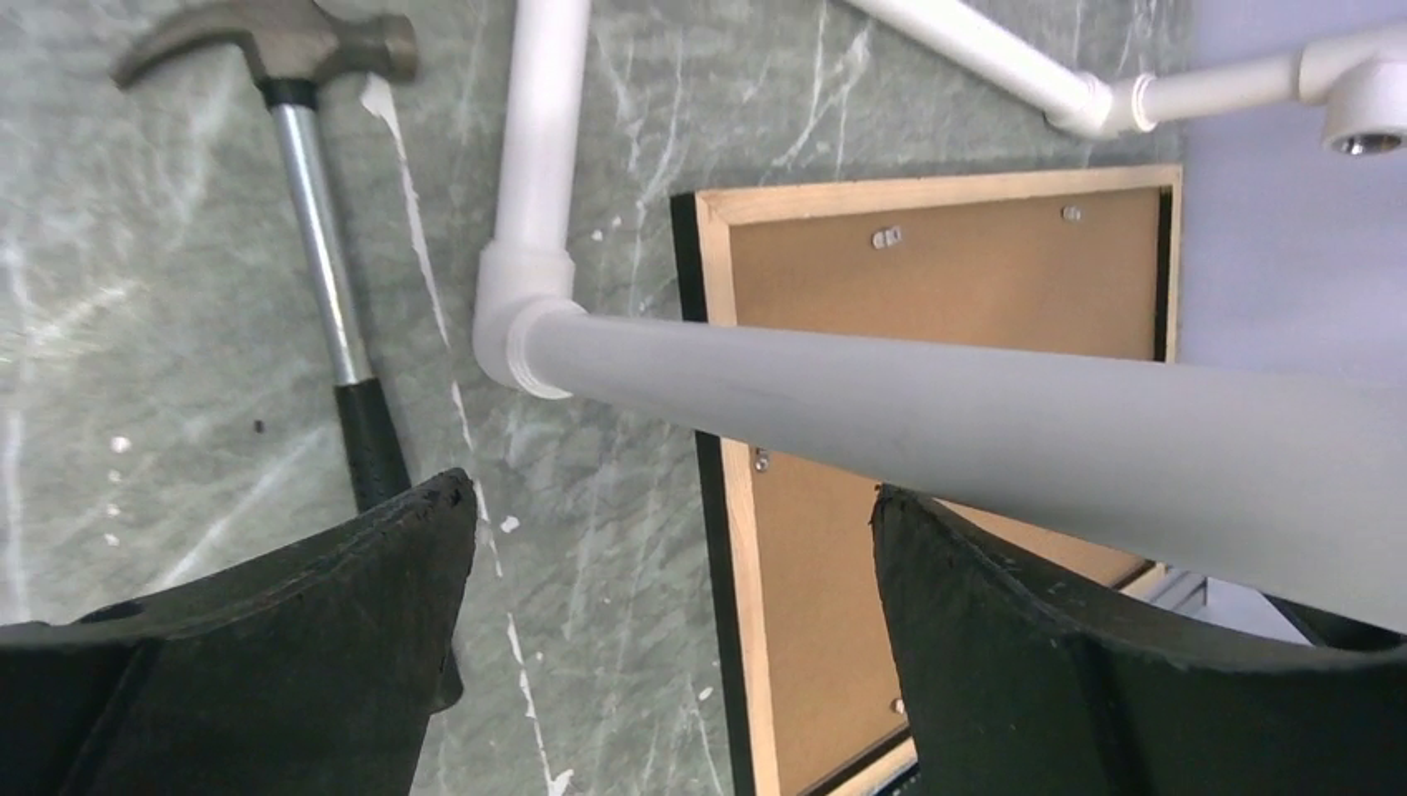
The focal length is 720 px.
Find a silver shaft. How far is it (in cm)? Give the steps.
Location: (296, 120)
Opposite edges: (291, 105), (358, 382)
Size in the image = √((358 − 291)² + (382 − 105)²) = 285 px
Physical size ≈ 8.7 cm
Depth = focal length × physical size ÷ size in the image = 720 × 8.7 ÷ 285 = 22.0 cm
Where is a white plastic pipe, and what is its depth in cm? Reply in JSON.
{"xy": [1218, 471], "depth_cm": 8.9}
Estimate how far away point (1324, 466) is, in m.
0.083
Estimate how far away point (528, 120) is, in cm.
24.7
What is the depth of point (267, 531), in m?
0.239
